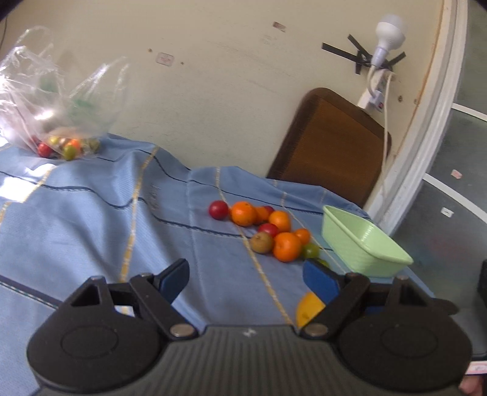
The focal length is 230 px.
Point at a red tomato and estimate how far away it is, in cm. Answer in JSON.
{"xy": [218, 209], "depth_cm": 31.0}
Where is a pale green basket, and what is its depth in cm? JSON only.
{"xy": [357, 241], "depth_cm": 31.3}
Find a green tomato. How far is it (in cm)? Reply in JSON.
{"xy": [310, 249], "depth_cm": 29.8}
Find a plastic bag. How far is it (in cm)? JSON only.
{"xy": [92, 106], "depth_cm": 25.4}
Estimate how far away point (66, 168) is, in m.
0.23
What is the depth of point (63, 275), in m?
0.13
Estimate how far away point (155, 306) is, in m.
0.07
